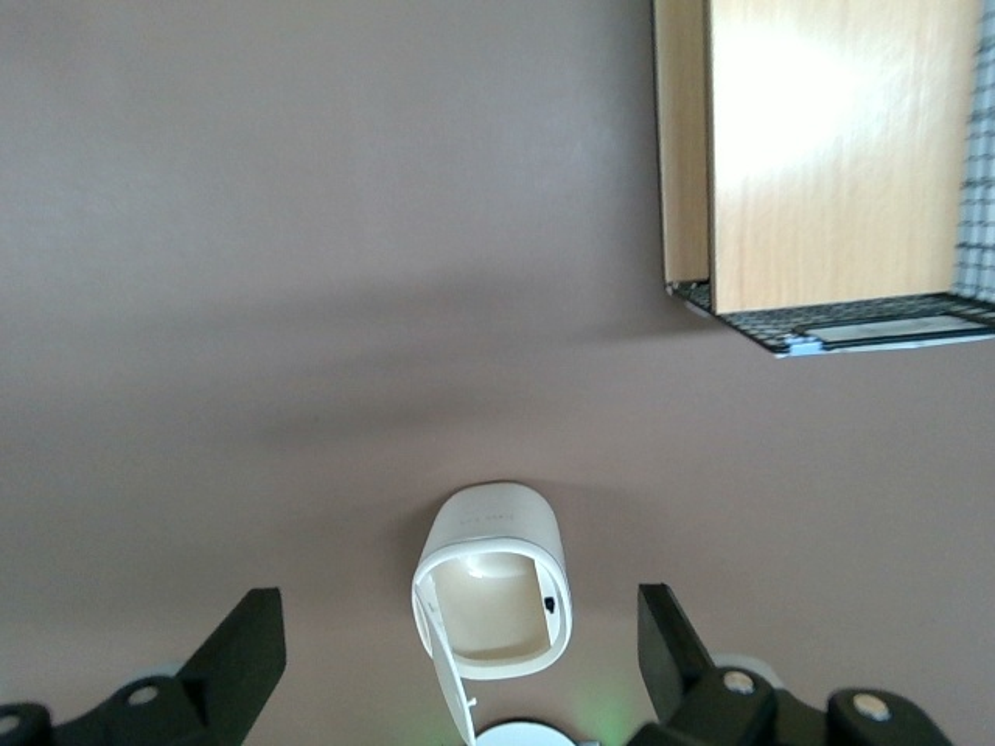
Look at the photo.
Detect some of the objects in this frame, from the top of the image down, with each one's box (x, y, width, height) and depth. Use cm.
- light wooden box: [655, 0, 326, 314]; 39.5 cm
- white plastic container: [412, 482, 160, 264]; 50.9 cm

